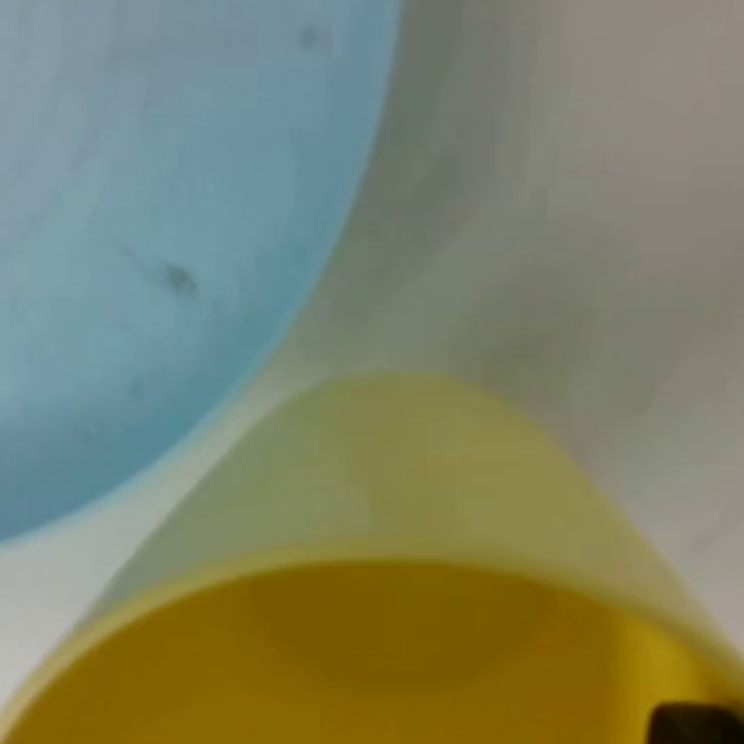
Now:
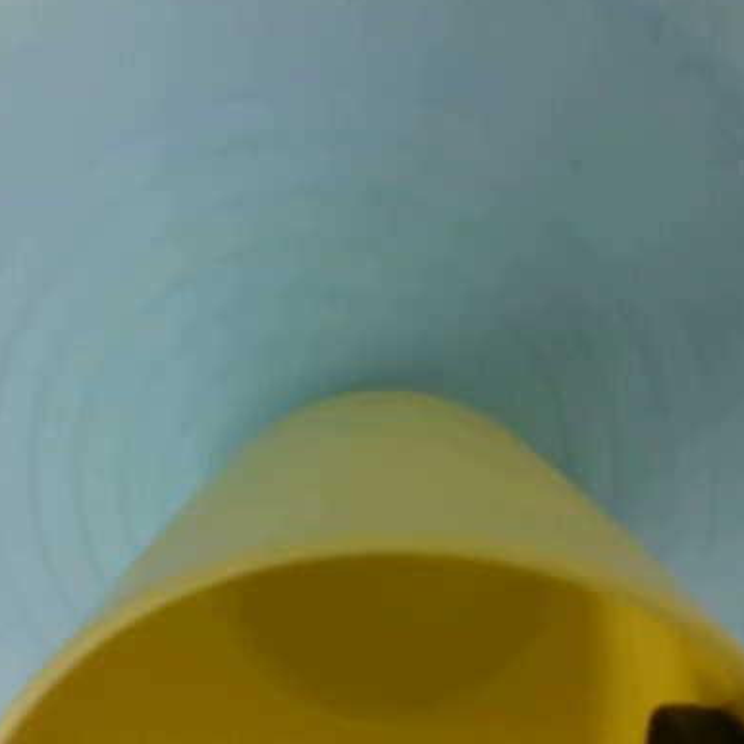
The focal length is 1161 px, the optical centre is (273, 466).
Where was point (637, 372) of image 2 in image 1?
out of view
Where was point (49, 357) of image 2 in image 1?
out of view
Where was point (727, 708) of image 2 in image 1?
on the gripper
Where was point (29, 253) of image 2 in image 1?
out of view
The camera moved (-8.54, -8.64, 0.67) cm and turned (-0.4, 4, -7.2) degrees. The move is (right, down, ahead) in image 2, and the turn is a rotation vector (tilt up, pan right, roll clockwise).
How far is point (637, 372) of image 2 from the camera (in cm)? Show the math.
Match in image 1: out of view, so can't triangulate
Depth ≈ 16.3 cm
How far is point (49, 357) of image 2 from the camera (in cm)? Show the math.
Match in image 1: out of view, so can't triangulate
Depth ≈ 17.3 cm
